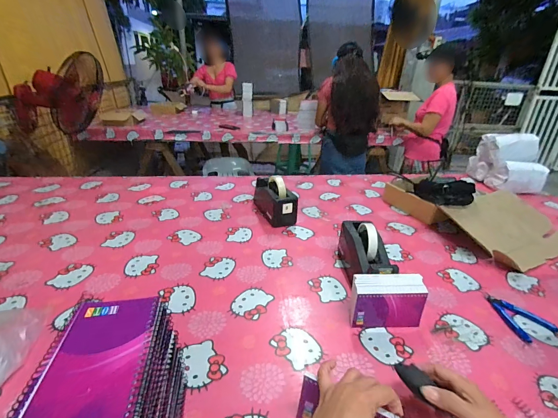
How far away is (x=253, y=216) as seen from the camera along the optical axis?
92.2 cm

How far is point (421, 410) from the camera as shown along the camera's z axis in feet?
1.360

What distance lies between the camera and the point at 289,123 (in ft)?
7.992

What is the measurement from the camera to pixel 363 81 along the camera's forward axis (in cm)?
175.8

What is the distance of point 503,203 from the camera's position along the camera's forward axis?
95.7 centimetres

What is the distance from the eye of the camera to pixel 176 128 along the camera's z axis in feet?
7.035

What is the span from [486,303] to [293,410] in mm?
473

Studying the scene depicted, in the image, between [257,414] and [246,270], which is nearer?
[257,414]

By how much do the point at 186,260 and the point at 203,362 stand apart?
28.7 cm

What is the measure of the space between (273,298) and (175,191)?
0.657 m

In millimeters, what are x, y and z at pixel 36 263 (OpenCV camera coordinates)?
(-563, 127, 675)

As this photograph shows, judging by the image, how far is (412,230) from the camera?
878 millimetres

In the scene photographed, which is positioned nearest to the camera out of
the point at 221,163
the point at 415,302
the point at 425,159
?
the point at 415,302

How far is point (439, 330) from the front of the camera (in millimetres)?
550

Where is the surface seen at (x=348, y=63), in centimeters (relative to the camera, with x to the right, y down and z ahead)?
(43.8, -91.0, 182.2)

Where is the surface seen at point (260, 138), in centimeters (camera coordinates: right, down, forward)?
(-13.3, -51.4, 211.6)

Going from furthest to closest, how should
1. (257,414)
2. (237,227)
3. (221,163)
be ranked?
(221,163) → (237,227) → (257,414)

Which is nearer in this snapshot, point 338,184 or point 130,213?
point 130,213

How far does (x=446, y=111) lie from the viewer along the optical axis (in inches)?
72.67

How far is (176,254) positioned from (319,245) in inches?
14.75

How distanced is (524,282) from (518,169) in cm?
67.7

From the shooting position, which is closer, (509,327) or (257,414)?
(257,414)

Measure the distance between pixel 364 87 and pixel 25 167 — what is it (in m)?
1.896
